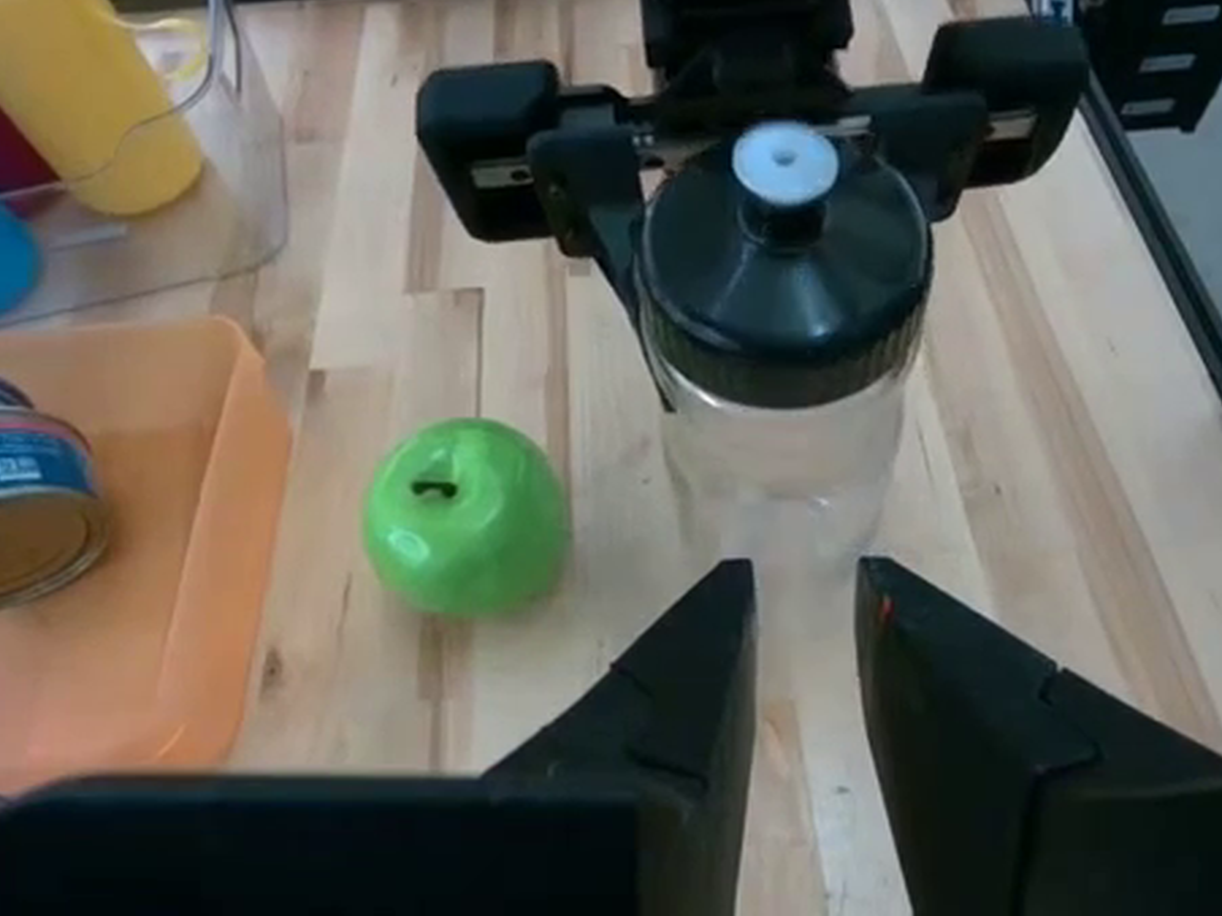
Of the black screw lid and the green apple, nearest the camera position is the black screw lid.
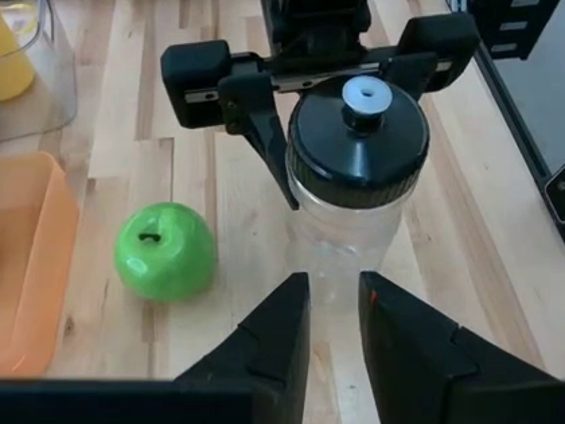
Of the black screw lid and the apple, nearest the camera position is the black screw lid.
